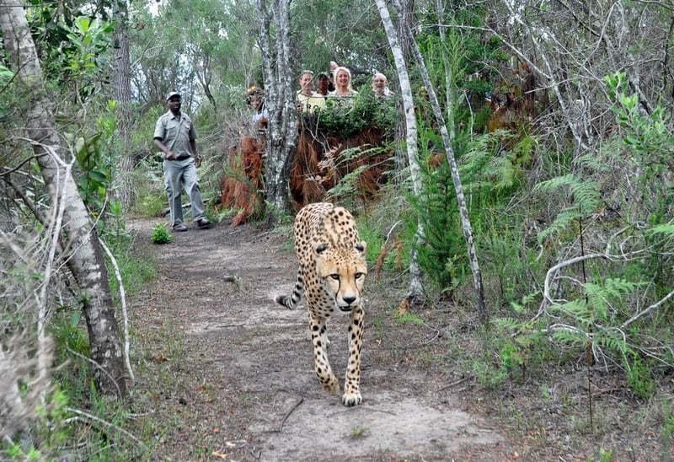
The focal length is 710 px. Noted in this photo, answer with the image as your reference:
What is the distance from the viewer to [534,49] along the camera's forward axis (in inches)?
333

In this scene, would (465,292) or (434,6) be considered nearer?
(465,292)

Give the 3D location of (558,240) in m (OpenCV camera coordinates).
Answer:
(2.14, 0.09, 6.86)

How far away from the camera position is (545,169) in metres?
8.17

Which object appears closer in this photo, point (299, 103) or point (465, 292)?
point (465, 292)

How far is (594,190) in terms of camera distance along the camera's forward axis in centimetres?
573

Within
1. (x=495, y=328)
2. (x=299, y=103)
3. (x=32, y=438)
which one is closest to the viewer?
(x=32, y=438)

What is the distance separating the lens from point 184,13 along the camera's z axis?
31031mm

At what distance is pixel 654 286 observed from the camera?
541 centimetres

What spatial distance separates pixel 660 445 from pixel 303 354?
3288mm

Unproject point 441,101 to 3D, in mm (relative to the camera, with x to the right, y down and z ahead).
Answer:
(1245, -1547, 8500)

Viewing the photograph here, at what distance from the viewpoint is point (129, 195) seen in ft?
55.2

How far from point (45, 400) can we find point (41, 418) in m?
0.51

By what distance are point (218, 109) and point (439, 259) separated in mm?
17943

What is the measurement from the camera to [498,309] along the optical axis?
265 inches

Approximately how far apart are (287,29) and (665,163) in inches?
356

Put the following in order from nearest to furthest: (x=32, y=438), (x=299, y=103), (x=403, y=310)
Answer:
(x=32, y=438), (x=403, y=310), (x=299, y=103)

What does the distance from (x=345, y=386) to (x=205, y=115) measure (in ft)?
68.2

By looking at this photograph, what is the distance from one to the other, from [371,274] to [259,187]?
581 centimetres

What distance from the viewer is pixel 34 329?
14.1 ft

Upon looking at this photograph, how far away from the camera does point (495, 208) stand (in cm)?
800

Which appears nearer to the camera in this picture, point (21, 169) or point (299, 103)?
point (21, 169)

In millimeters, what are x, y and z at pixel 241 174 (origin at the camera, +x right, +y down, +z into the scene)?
(-1971, -1172, 14648)
